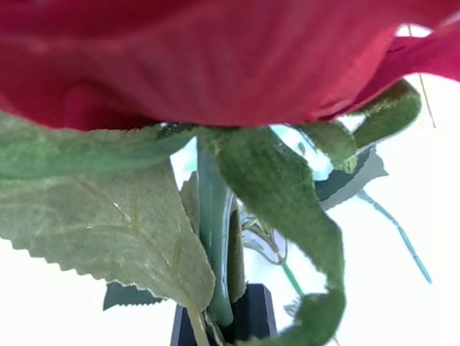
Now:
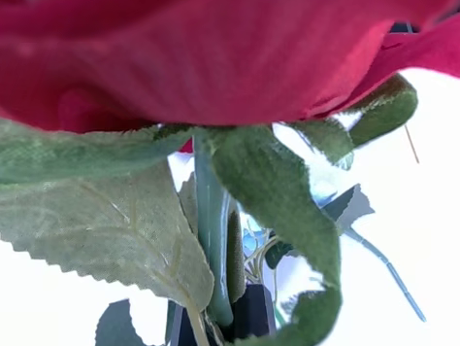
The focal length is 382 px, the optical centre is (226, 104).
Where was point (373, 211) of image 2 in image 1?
[386, 174]
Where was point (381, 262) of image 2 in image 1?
[392, 225]
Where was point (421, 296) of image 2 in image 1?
[429, 260]
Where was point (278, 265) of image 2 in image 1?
hidden
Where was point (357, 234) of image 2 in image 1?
[369, 197]
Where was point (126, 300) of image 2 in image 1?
hidden
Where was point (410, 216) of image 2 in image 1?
[424, 181]
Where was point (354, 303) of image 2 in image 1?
[363, 263]
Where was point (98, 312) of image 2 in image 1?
hidden
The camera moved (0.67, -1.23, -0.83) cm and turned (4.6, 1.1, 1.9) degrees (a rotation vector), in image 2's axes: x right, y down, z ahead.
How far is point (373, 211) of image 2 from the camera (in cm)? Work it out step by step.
Match in image 1: (386, 174)
Lens distortion: small
Without the rotation = (386, 174) rotated by (-4.6, -1.1, -1.9) degrees = (383, 200)
Parallax in y = 200 - 211 = -11 px
Pixels from centre = 200 - 104 = 96 px
Depth = (focal length · move down - pixels from centre · move ahead) / parallax = (382 · (-1.23) - 96 · (-0.83)) / (-11) = (-469.86 - (-79.68)) / (-11) = -390.18 / (-11) = 35.5 cm
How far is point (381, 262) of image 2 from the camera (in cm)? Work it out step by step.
Match in image 1: (392, 225)
Lens distortion: small
Without the rotation = (392, 225) rotated by (-4.6, -1.1, -1.9) degrees = (392, 253)
Parallax in x = 392 - 381 = 11 px
Pixels from centre = 392 - 226 = 166 px
Depth = (focal length · move right - pixels from centre · move ahead) / parallax = (382 · 0.67 - 166 · (-0.83)) / 11 = (255.94 - (-137.78)) / 11 = 393.72 / 11 = 35.8 cm
